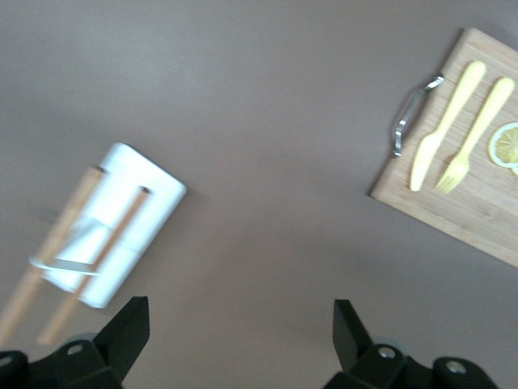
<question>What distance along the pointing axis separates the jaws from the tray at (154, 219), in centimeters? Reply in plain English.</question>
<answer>The forward offset of the tray at (154, 219) from the gripper's fingertips along the gripper's axis is 28 centimeters.</answer>
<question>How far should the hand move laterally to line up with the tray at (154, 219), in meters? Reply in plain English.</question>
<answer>The TCP must translate sideways to align with the tray at (154, 219), by 0.14 meters to the left.</answer>
